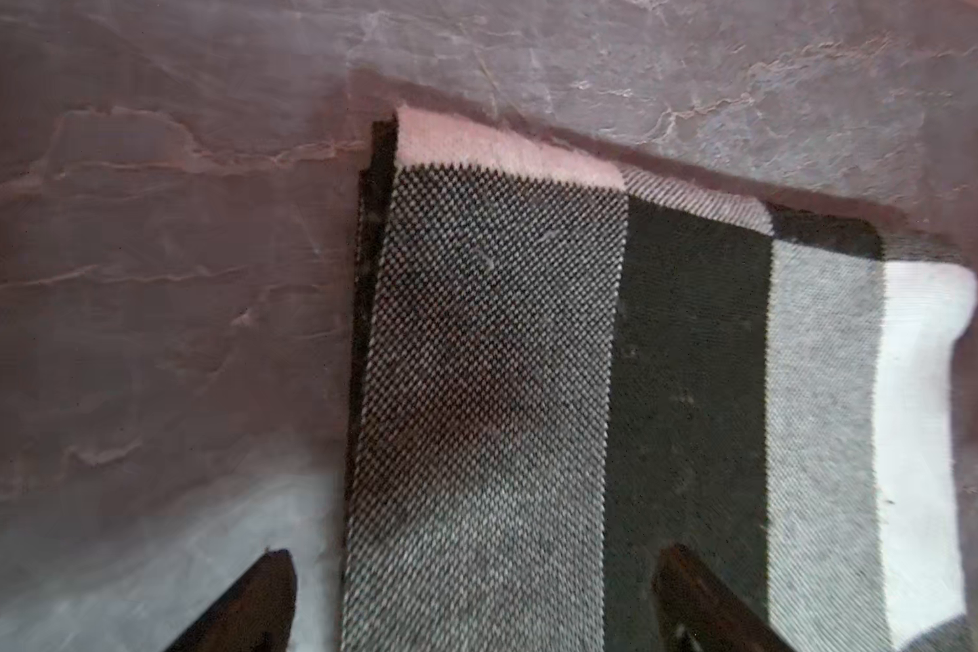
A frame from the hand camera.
Looking down the gripper's axis, the fingertips are behind the cloth at (652, 361) by 65 millimetres.
In the eye-in-hand camera, the up/down gap between the gripper's aim and the cloth at (652, 361) is 8 millimetres up.
With the gripper as reference, the cloth at (652, 361) sits to the right.
